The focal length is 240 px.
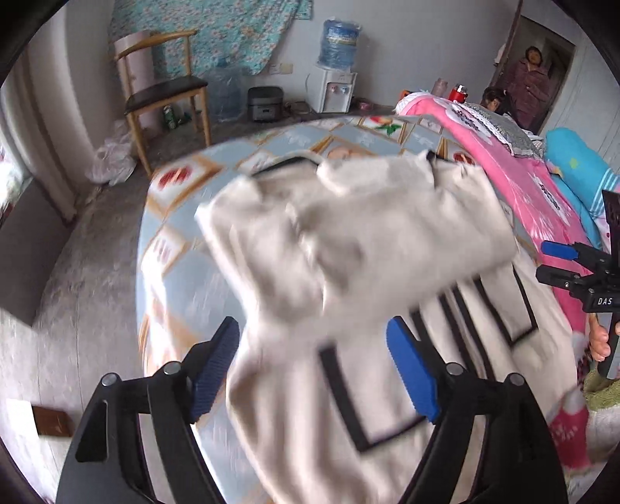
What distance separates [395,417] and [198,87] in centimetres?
114.5

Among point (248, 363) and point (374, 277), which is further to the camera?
point (374, 277)

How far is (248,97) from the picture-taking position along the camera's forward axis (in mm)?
1097

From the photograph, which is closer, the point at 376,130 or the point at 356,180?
the point at 356,180

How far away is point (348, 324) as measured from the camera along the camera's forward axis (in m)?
0.20

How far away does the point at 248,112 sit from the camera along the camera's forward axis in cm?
117.9

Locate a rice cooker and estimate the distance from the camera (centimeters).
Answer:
[264,103], 110.5 centimeters

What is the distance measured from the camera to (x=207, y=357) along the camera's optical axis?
0.253 feet

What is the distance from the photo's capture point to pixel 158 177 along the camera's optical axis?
29.9cm

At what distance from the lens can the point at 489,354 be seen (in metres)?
0.19

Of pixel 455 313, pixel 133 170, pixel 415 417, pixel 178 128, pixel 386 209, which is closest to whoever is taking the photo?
pixel 415 417

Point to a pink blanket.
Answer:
(535, 186)

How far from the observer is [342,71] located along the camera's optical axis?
1136 mm

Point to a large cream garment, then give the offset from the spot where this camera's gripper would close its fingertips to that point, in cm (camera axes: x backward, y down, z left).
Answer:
(349, 240), offset (-11.5, -5.5, -4.1)

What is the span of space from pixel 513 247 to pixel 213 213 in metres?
0.44

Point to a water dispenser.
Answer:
[333, 89]

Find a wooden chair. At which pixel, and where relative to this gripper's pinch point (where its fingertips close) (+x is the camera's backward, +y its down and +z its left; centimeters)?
(163,93), offset (-53.6, -73.1, 61.3)

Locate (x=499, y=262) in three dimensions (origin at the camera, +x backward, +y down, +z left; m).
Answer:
(-0.263, 0.003, -0.271)

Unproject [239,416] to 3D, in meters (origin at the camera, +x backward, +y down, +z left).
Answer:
(-0.155, 0.125, 0.057)

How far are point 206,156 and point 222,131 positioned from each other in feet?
3.44

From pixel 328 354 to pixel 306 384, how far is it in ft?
0.10

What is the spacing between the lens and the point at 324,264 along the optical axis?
0.703ft

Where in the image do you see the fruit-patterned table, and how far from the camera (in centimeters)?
[174, 248], 23.4 centimeters
